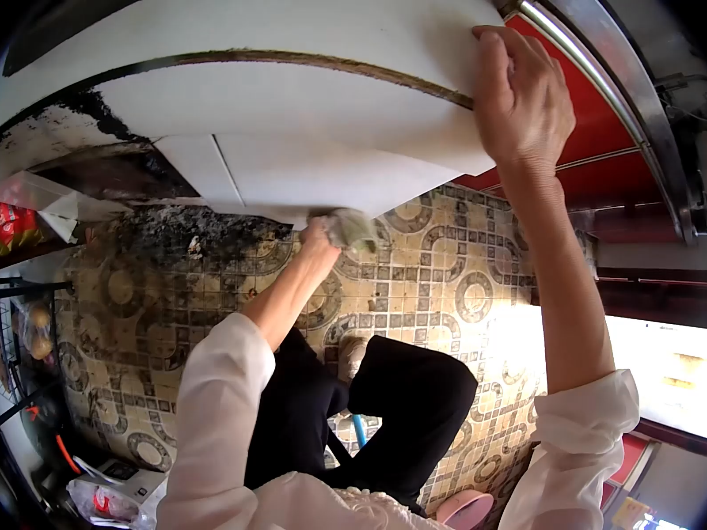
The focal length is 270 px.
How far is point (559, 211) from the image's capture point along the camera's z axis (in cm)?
14.3

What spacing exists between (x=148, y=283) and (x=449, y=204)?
1011 millimetres

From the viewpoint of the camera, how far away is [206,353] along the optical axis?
0.257 m

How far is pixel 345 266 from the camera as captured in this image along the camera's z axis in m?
0.799

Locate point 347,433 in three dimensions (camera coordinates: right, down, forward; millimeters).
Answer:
(-19, 560, 784)

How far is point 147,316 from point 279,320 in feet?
1.930

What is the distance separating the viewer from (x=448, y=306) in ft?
2.970

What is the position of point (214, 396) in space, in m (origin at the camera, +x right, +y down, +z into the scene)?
(-0.143, 0.133, 0.230)

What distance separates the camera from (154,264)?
63.8 cm

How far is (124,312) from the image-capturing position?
59.8 centimetres

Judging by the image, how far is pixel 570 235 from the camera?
0.143 m

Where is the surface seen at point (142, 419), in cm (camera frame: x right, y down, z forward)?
(-69.9, 49.4, 58.0)

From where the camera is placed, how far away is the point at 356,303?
804 mm

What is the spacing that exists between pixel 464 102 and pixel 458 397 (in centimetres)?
40.8

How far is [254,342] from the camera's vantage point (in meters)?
0.286
